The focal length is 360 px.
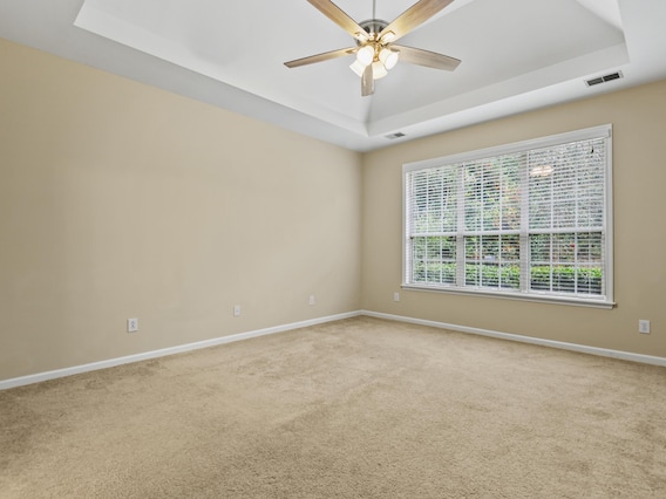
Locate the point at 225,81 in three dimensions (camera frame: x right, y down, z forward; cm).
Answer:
(-105, -164, 355)

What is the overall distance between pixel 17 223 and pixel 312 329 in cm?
322

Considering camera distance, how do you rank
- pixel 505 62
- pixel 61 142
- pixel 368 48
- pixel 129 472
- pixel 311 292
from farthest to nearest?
pixel 311 292 → pixel 505 62 → pixel 61 142 → pixel 368 48 → pixel 129 472

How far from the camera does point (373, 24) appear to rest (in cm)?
319

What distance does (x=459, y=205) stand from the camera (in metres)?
4.82

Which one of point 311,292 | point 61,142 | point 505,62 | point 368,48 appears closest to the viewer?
point 368,48

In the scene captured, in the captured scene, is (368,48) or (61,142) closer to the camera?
(368,48)

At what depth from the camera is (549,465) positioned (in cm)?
178

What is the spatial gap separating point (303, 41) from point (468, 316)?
3.75 meters

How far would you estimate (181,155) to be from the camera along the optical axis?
385 cm

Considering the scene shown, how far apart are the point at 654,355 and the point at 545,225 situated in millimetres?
1580

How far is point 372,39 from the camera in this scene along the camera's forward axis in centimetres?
254

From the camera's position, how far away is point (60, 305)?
10.2 feet

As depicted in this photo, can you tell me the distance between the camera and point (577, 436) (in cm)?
206

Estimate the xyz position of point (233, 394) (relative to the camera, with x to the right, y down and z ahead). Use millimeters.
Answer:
(-738, 1082, 2711)

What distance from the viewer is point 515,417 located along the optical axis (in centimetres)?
230

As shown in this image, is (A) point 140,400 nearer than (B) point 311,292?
Yes

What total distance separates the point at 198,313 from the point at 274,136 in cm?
240

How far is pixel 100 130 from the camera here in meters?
3.32

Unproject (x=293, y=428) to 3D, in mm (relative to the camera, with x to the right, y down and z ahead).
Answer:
(-235, 1078, 2181)

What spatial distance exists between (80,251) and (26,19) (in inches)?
69.4

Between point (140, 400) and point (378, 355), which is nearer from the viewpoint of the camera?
point (140, 400)

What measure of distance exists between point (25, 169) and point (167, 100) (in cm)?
141
